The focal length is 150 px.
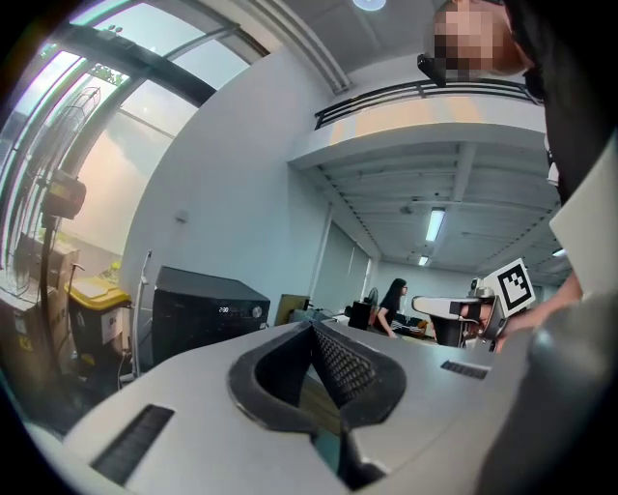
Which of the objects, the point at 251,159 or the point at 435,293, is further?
the point at 435,293

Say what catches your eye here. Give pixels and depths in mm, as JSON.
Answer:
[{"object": "machine", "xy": [198, 318], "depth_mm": 522}]

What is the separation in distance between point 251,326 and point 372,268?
5.487 meters

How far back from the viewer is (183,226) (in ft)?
3.300

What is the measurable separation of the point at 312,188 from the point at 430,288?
5.558 m

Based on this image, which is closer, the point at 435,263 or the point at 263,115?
the point at 263,115

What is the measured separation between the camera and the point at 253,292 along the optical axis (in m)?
0.936

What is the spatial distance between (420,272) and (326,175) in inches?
205.10

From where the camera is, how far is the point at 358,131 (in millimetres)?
1162

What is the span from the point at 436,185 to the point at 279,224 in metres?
2.253

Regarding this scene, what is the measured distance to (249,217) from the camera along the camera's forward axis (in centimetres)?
148.2

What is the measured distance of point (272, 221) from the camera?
172.3 cm

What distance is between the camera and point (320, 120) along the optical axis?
1.944m

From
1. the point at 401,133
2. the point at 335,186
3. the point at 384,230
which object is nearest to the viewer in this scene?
the point at 401,133

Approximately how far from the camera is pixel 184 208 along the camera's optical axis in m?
0.992

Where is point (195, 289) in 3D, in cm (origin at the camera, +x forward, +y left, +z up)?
(60.0, 54.8, -20.0)

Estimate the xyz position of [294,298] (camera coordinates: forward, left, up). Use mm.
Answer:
(2065, 193, -725)

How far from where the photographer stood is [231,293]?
0.755 meters
